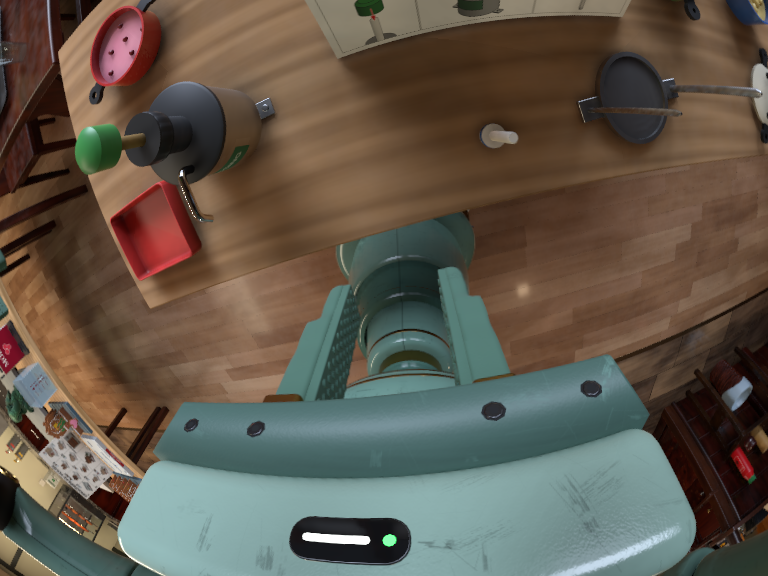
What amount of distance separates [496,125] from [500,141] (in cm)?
4.4

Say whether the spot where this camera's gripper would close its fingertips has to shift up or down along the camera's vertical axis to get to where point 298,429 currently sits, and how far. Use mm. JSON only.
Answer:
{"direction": "down", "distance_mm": 26}

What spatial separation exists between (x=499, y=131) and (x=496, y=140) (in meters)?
0.014

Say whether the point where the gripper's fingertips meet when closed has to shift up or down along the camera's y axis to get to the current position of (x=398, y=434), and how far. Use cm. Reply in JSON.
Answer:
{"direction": "down", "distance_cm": 2.4}

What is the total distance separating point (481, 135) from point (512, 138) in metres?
0.079

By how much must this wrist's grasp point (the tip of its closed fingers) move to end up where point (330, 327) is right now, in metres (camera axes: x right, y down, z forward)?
(-0.027, 0.012, -0.033)

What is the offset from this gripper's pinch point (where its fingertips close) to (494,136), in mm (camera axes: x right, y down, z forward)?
(123, -181, 179)

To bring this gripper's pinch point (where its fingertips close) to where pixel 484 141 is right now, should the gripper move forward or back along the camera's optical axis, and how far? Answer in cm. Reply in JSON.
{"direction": "forward", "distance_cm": 20.5}

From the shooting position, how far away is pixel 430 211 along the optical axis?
0.422 meters

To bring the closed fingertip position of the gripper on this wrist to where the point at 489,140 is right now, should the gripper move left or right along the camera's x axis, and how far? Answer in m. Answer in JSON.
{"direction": "right", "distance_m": 0.125}

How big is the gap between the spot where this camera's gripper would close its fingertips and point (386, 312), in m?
0.512

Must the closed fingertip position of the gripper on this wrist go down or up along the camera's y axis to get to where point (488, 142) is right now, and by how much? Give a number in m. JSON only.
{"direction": "up", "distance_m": 0.185}

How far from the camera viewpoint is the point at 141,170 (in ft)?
1.318

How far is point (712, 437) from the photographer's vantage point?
1.294 metres

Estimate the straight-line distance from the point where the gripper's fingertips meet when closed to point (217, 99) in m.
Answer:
0.294

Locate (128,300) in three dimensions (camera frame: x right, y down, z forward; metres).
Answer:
(-1.567, 0.077, 1.528)

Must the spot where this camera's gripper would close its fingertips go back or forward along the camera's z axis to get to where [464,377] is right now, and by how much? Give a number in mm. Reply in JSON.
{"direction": "back", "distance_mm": 70}

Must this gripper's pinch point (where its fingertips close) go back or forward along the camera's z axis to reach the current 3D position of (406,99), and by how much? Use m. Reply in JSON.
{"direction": "forward", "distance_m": 0.200}

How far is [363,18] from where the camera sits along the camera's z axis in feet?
0.873

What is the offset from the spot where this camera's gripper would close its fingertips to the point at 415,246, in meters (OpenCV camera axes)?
(0.070, -0.104, 0.619)
